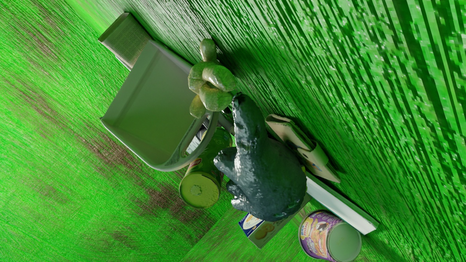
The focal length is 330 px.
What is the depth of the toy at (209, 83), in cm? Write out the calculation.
Endpoints: (209, 38), (214, 111)
True size ≈ 9.5 cm
Size in pixels = √((214 - 209)² + (111 - 38)²) = 73 px
Depth = focal length × true size / size in pixels = 330 × 9.5 / 73 = 42.9 cm
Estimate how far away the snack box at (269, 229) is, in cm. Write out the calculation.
Endpoints: (254, 244), (306, 193)
True size ≈ 19.3 cm
Size in pixels = √((306 - 254)² + (244 - 193)²) = 73 px
Depth = focal length × true size / size in pixels = 330 × 19.3 / 73 = 87.2 cm
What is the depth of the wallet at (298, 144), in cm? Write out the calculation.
Endpoints: (274, 114), (338, 183)
True size ≈ 12.9 cm
Size in pixels = √((338 - 274)² + (183 - 114)²) = 94 px
Depth = focal length × true size / size in pixels = 330 × 12.9 / 94 = 45.3 cm
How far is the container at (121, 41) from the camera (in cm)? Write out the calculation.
Endpoints: (102, 33), (134, 64)
True size ≈ 10.3 cm
Size in pixels = √((134 - 102)² + (64 - 33)²) = 45 px
Depth = focal length × true size / size in pixels = 330 × 10.3 / 45 = 75.5 cm
